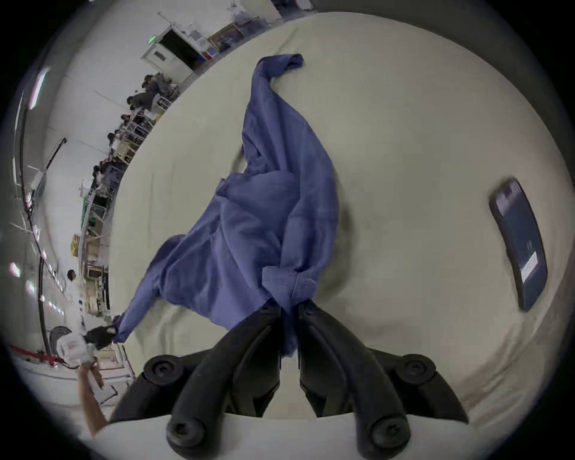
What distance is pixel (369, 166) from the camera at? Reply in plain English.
16.5 cm from the camera.
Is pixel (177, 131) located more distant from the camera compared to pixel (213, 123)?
Yep
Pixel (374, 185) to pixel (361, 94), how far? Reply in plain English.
15.5 cm or so.
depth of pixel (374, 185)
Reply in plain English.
It's about 16.1 cm away.
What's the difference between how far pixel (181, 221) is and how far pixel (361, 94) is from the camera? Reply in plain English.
Roughly 10.4 cm.
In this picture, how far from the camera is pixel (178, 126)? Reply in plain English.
Roughly 45.3 cm.
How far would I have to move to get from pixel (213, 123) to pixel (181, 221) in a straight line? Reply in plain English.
approx 23.9 cm
